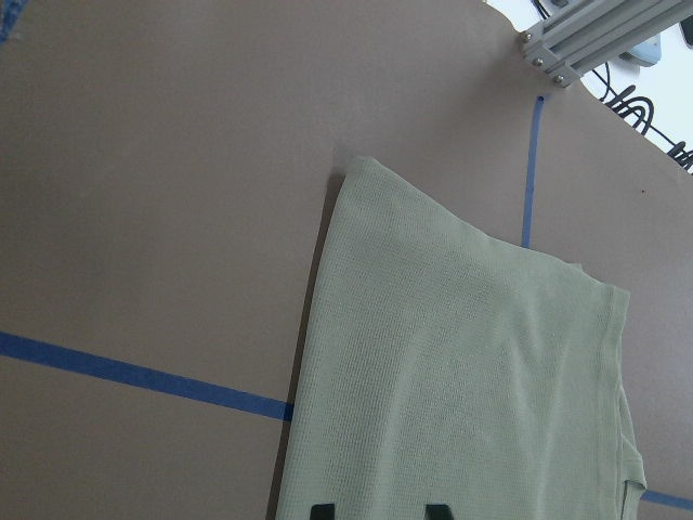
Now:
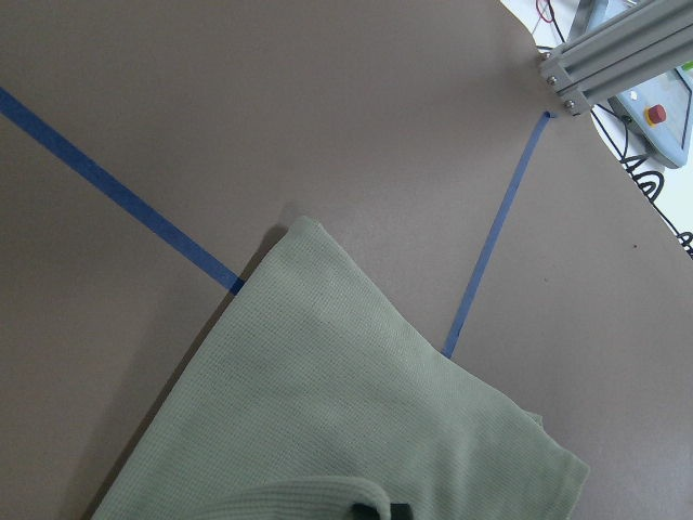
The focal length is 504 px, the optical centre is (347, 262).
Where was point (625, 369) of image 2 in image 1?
[659, 318]
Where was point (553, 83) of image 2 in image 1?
[540, 65]
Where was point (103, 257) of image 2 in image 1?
[223, 458]
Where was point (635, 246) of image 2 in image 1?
[643, 192]
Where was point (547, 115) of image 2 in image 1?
[540, 99]
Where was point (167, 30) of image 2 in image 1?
[192, 205]
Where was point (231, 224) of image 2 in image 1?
[312, 369]
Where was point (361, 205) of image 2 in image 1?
[410, 288]
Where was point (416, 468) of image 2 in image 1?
[519, 501]
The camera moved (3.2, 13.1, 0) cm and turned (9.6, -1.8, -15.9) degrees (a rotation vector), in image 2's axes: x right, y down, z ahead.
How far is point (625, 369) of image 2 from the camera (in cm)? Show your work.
Same point in image 1: (659, 318)
Lens distortion: small
Corrected for the turn = (659, 318) rotated by (-9.6, 1.8, 15.9) degrees = (656, 500)
Shift in y = 500 − 369 = 131 px
Pixels from centre = 500 − 262 = 238 px
Depth = (focal length × move down − pixels from centre × move ahead) / shift = (504 × 13.1 − 238 × 0) / 131 = (6602.4 − 0) / 131 = 6602.4 / 131 = 50.4 cm
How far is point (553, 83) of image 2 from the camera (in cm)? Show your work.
Same point in image 1: (540, 65)
Lens distortion: small
Corrected for the turn = (540, 65) rotated by (-9.6, 1.8, 15.9) degrees = (584, 214)
Shift in y = 214 − 83 = 131 px
Pixels from centre = 214 − 262 = -48 px
Depth = (focal length × move down − pixels from centre × move ahead) / shift = (504 × 13.1 − (-48) × 0) / 131 = (6602.4 − 0) / 131 = 6602.4 / 131 = 50.4 cm
